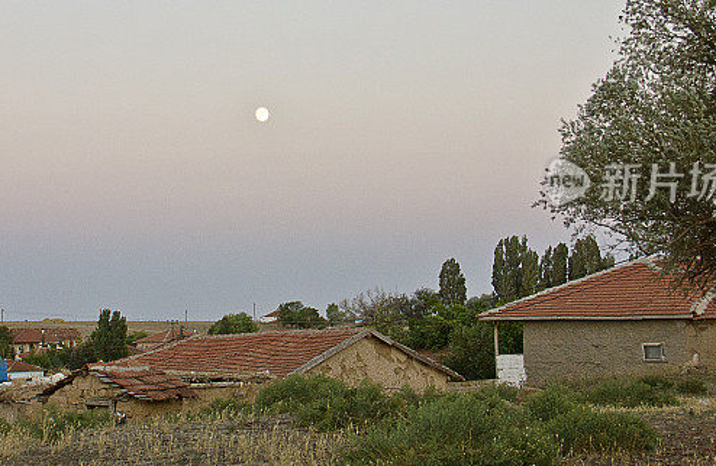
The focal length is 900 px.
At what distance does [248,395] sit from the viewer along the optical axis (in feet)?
68.8

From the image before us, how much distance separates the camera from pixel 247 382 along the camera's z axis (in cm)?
2182

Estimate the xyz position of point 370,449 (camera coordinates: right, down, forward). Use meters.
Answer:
(0.12, 2.37, 10.02)

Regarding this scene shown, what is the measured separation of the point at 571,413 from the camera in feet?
37.0

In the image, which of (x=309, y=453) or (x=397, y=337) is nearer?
(x=309, y=453)

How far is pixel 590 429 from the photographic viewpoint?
11.0 metres

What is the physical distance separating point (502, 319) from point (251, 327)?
48347mm

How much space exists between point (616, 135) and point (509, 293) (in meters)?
54.2

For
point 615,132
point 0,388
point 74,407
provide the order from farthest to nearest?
point 0,388 > point 74,407 > point 615,132

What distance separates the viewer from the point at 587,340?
2771 centimetres

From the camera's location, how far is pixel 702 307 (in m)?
26.2

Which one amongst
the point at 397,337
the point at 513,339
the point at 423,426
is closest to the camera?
the point at 423,426

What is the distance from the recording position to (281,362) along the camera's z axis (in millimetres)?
25399

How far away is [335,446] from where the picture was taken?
36.8 ft

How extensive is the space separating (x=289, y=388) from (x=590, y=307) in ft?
47.7

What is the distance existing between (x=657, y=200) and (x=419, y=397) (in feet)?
17.7

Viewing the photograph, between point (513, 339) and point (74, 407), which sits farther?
point (513, 339)

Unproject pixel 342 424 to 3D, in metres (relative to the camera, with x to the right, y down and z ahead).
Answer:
(-0.23, 2.75, 13.08)

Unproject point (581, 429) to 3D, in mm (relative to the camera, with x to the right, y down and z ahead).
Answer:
(2641, 2322, 11042)

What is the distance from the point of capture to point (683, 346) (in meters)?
26.0

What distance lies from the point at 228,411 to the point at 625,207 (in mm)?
7755

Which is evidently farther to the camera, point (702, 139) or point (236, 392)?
point (236, 392)

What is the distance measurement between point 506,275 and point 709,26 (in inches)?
2178
